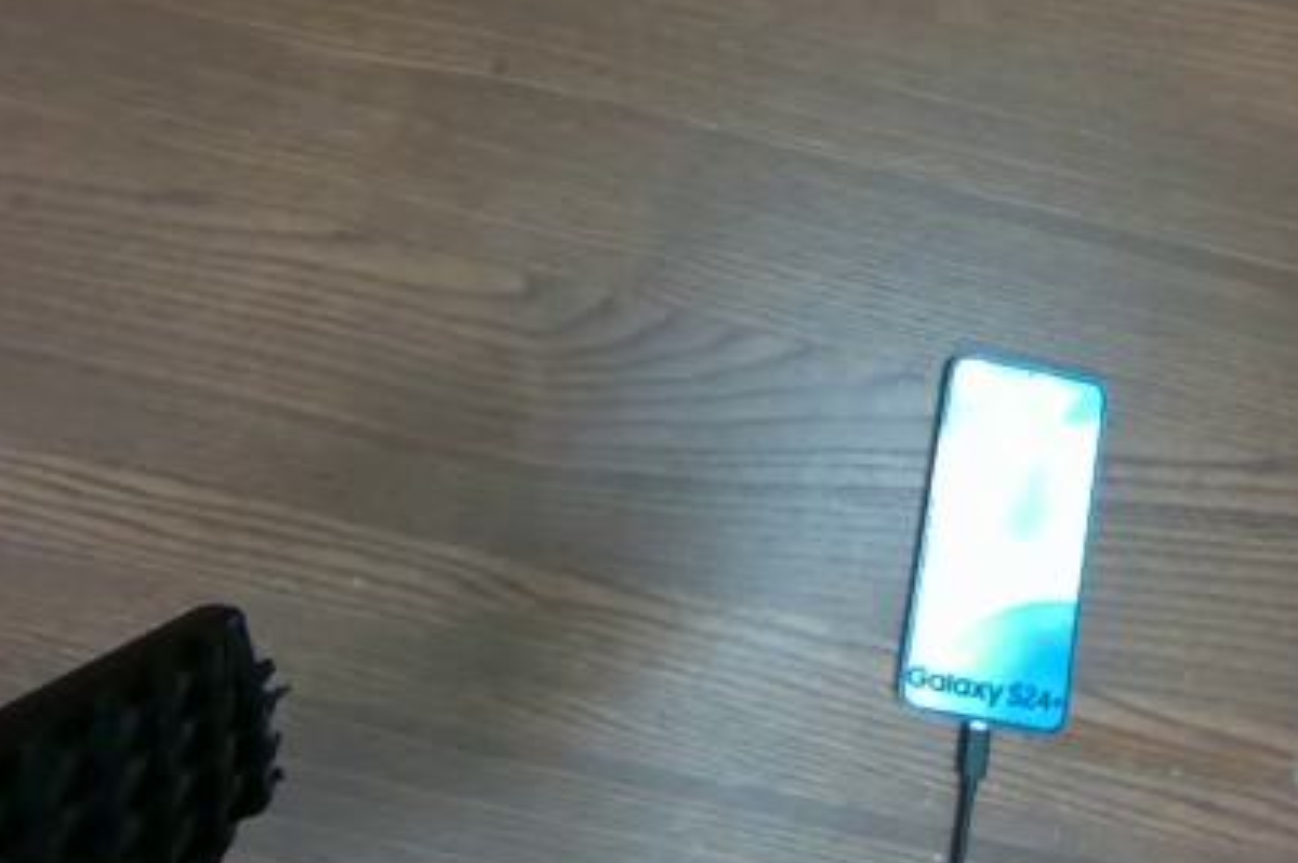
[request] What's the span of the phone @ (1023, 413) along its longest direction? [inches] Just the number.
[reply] 6.2
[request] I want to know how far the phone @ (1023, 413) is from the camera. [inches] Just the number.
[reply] 19.1
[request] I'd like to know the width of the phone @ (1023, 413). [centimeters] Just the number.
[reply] 7.4
